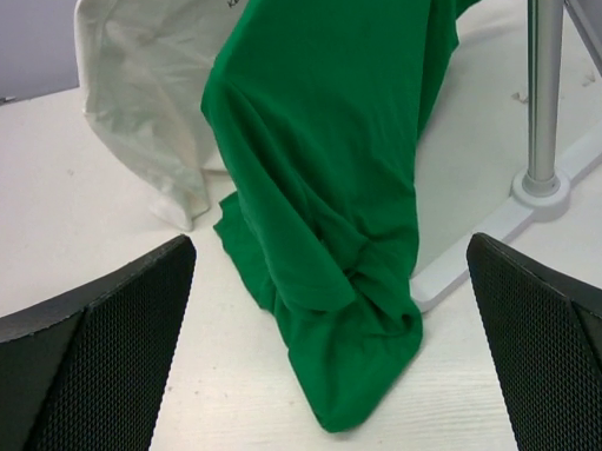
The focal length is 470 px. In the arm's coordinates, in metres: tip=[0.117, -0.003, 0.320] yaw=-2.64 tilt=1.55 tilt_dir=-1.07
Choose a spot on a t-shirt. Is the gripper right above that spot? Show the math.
T-shirt: at (319, 97)
Going straight down, the gripper lands at: (441, 424)
Offset right in the picture ≈ -0.042 m
Offset up in the picture ≈ 0.190 m
Picture right, in the arm's axes = (cos(yaw), sin(yaw)) = (cos(-2.64), sin(-2.64)) = (-0.877, -0.481)
Picture up, in the arm's axes = (-sin(yaw), cos(yaw)) = (0.481, -0.877)
Move = offset right * picture right + offset up * picture up = -0.042 * (-0.877, -0.481) + 0.190 * (0.481, -0.877) = (0.128, -0.146) m
New position = tip + move = (0.117, -0.003) + (0.128, -0.146) = (0.245, -0.149) m
Distance to move = sqrt(0.128^2 + (-0.146)^2) = 0.194 m
Lined up (within 0.02 m)? 0.194 >= 0.02, so no
